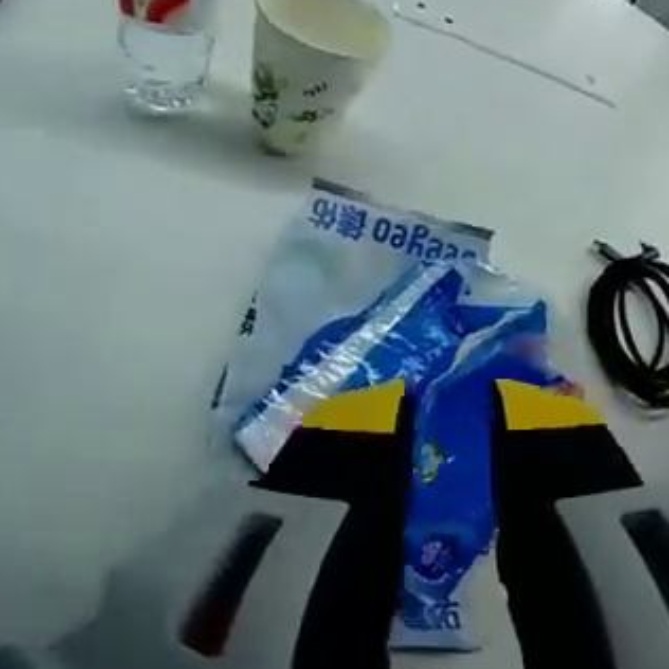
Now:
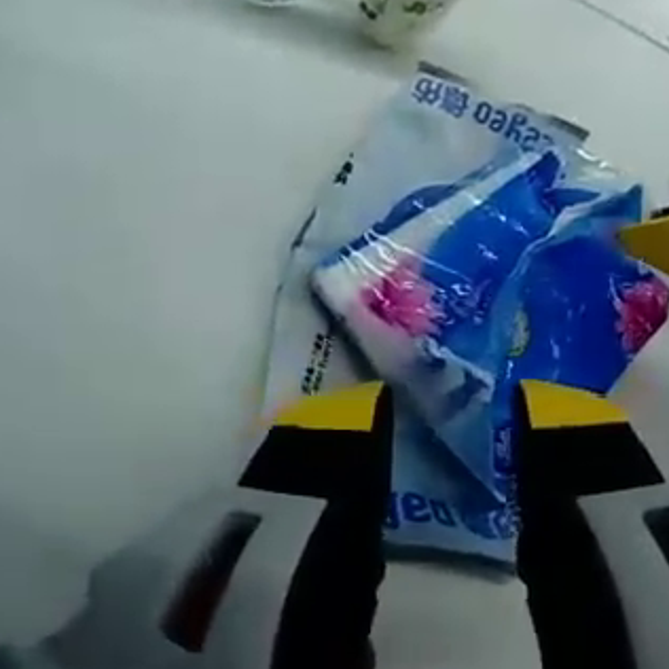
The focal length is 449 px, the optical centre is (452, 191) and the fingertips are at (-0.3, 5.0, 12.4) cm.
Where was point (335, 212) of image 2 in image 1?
[246, 366]
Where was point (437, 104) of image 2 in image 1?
[333, 228]
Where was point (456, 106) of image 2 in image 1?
[353, 227]
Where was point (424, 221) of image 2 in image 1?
[333, 361]
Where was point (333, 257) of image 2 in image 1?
[250, 411]
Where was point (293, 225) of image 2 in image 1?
[207, 384]
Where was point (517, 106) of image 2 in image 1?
[418, 216]
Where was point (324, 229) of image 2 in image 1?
[238, 385]
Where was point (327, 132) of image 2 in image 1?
[227, 270]
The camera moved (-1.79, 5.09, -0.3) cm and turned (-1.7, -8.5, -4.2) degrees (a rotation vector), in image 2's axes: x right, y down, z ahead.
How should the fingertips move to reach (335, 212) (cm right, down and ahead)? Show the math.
In image 1: (246, 366)
Lens distortion: too large to triangulate
Depth by eye ≈ 16.9 cm
Right of the camera = (x - centre x) * depth / focal length = (335 - 452) * 16.9 / 449 = -4.4 cm
Down from the camera = (y - centre y) * depth / focal length = (212 - 191) * 16.9 / 449 = 0.8 cm
Offset = (right, down, depth) - fingertips = (-4.4, 0.8, 16.9) - (-0.3, 5.0, 12.4) = (-4.1, -4.2, 4.5) cm
Is that point where the fingertips would close? no
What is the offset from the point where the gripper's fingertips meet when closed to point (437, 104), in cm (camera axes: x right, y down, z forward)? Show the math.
In image 1: (333, 228)
Lens distortion: small
With the camera's turn undone = (333, 228) rotated by (1.7, 8.5, 4.2) degrees = (400, 208)
Parallax in y = 208 - 104 = 104 px
Pixels from centre = 208 - 191 = 17 px
Depth = (focal length * move down - pixels from centre * move ahead) / parallax = (449 * 5.09 - 17 * (-0.3)) / 104 = (2285.41 - (-5.1)) / 104 = 2290.51 / 104 = 22.0 cm
Right of the camera = (x - centre x) * depth / focal length = (437 - 452) * 22.0 / 449 = -0.7 cm
Down from the camera = (y - centre y) * depth / focal length = (104 - 191) * 22.0 / 449 = -4.3 cm
Offset = (right, down, depth) - fingertips = (-0.7, -4.3, 22.0) - (-0.3, 5.0, 12.4) = (-0.4, -9.3, 9.6) cm
Is that point where the fingertips would close? no
